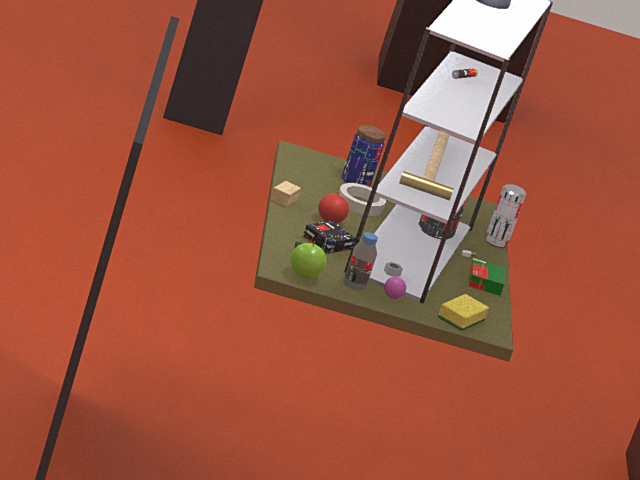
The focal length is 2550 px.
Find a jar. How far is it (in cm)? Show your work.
Location: (364, 155)
Edges: (355, 182), (373, 127)
Span in the image = sqrt((373 - 355)^2 + (182 - 127)^2) = 58 px
Physical span: about 12.8 cm
Distance = focal length * physical span / span in the image = 2550 * 12.8 / 58 = 562.8 cm
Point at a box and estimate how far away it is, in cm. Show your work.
Location: (329, 237)
Edges: (311, 224), (346, 249)
Span in the image = sqrt((346 - 311)^2 + (249 - 224)^2) = 43 px
Physical span: about 9.2 cm
Distance = focal length * physical span / span in the image = 2550 * 9.2 / 43 = 545.6 cm
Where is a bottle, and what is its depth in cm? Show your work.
Location: (361, 263)
Edges: (353, 288), (372, 233)
Span in the image = sqrt((372 - 353)^2 + (288 - 233)^2) = 58 px
Physical span: about 12.0 cm
Distance = focal length * physical span / span in the image = 2550 * 12.0 / 58 = 527.6 cm
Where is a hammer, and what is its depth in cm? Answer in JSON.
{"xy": [430, 172], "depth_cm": 526.2}
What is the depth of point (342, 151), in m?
7.89
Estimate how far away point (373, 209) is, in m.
5.52
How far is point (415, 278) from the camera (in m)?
5.28
